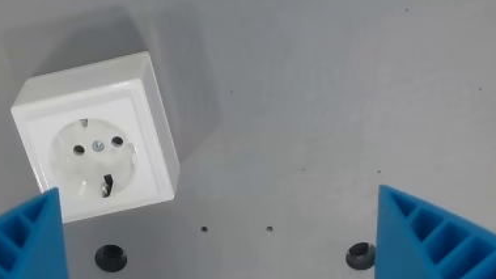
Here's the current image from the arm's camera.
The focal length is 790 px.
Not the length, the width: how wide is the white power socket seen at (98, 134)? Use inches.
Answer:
Close to 2.6 inches.
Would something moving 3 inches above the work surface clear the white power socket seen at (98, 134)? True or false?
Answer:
True.
